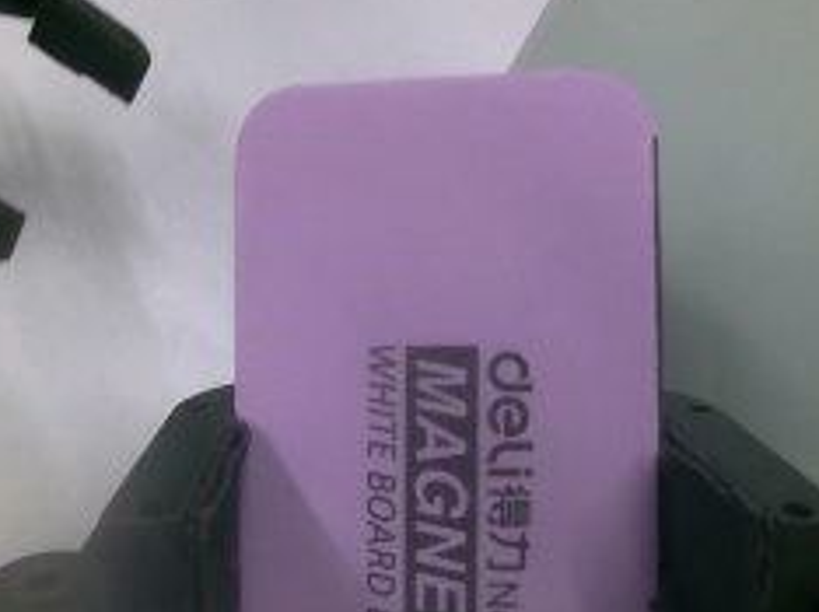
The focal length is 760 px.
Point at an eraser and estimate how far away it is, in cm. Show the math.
Location: (449, 281)
Endpoints: (253, 444), (656, 444)
Size in the image = 656 - 253 = 403 px
True size: about 4.5 cm
Depth = focal length * true size / size in the image = 760 * 4.5 / 403 = 8.5 cm
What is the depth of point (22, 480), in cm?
23.2
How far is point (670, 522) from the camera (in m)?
0.080
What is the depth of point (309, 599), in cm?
8.5
